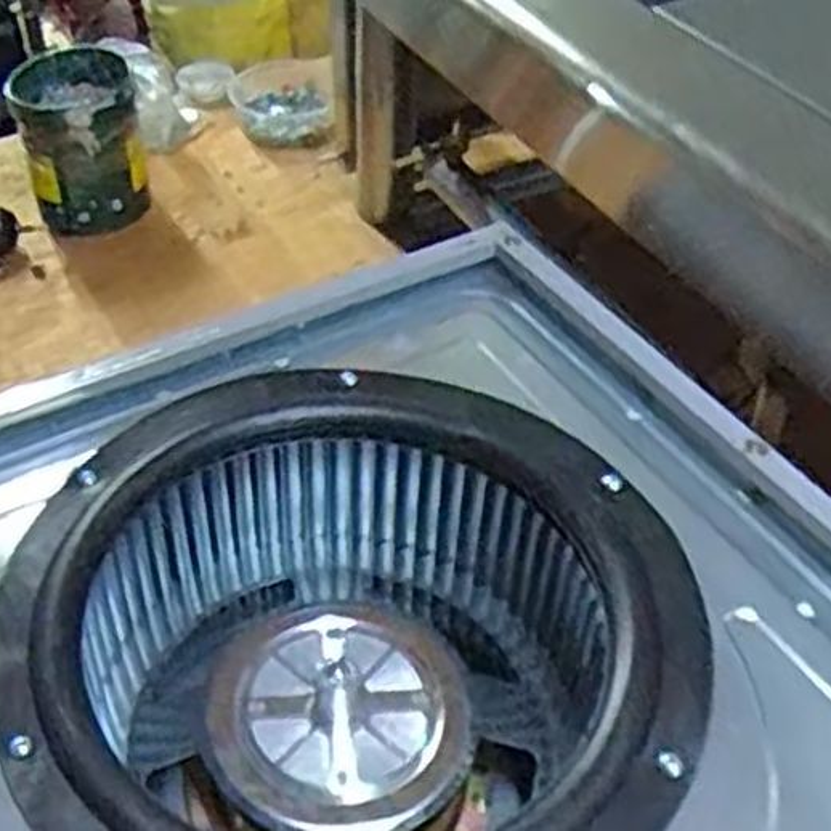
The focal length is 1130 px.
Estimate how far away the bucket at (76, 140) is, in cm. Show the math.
Edges: (57, 50), (111, 232)
True span ≈ 17.2 cm
Span in the image = √((111 − 57)² + (232 − 50)²) = 190 px
Depth = focal length × true span / span in the image = 1130 × 17.2 / 190 = 102.3 cm
